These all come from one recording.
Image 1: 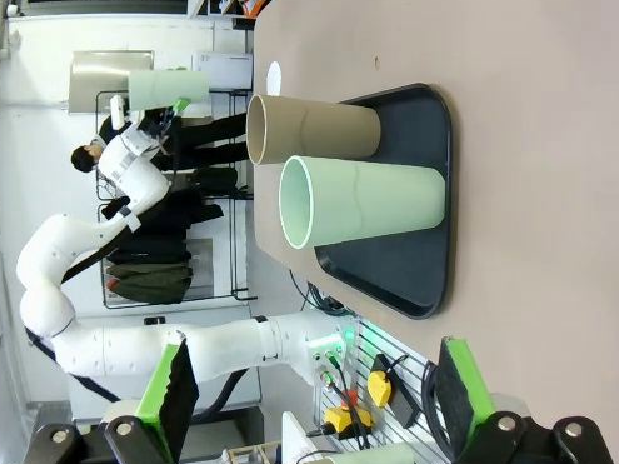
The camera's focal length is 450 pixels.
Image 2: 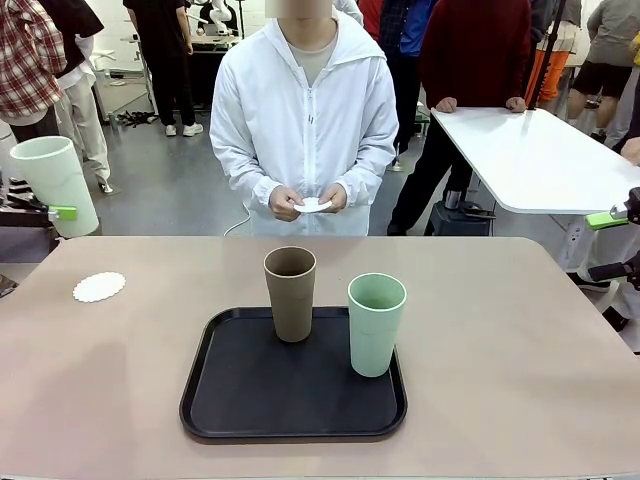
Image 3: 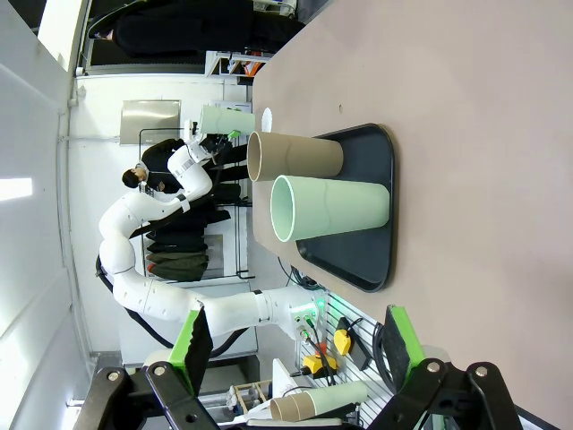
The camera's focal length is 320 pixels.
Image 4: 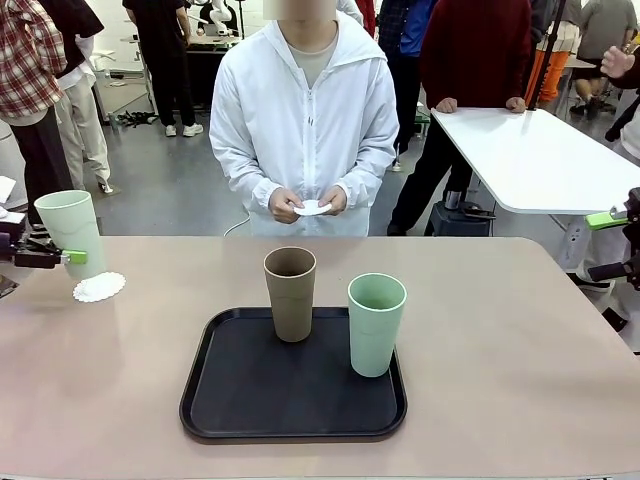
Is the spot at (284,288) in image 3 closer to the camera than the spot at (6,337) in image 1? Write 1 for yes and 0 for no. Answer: 1
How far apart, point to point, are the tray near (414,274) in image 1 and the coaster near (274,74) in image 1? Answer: About 0.607 metres.
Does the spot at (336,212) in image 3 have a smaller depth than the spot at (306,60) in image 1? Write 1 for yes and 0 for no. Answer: 1
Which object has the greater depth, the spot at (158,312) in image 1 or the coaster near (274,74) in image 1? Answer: The spot at (158,312) in image 1.
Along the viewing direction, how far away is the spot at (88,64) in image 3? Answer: About 3.279 metres.
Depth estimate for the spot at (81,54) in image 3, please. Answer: About 3.222 metres.
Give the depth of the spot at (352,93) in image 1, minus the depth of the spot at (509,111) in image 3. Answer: 0.372 metres.
